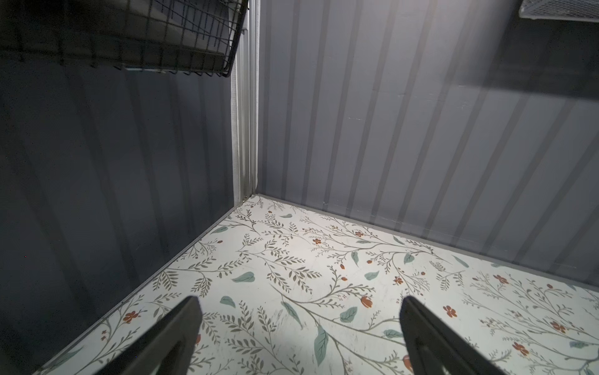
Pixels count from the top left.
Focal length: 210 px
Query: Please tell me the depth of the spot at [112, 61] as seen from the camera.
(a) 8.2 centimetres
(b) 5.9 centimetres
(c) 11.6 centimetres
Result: c
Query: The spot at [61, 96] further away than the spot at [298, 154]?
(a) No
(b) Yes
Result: a
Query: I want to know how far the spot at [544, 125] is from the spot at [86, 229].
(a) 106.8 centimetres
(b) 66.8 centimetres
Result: b
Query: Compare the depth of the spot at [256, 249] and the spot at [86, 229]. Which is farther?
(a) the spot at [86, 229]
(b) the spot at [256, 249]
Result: b
